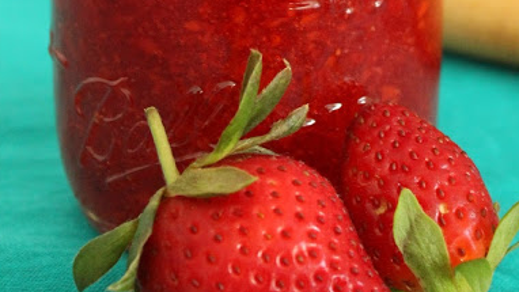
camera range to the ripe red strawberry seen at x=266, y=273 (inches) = 12.6
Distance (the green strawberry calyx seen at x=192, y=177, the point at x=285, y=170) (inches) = 0.6
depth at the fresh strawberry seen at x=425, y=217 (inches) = 12.9
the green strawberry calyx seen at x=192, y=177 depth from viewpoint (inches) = 12.8
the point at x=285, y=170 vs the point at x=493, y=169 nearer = point at x=285, y=170
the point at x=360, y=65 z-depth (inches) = 14.2
